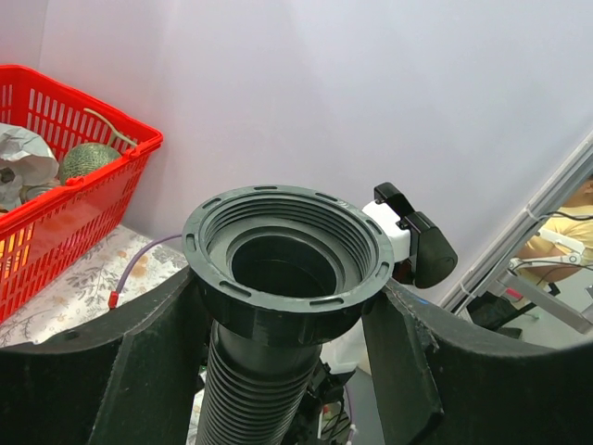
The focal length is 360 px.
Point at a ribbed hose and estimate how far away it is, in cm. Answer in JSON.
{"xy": [246, 410], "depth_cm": 12.5}
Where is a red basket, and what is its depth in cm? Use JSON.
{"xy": [46, 234], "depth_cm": 50.5}
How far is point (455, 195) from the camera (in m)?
0.735
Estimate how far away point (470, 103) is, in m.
0.659
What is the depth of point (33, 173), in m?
0.671
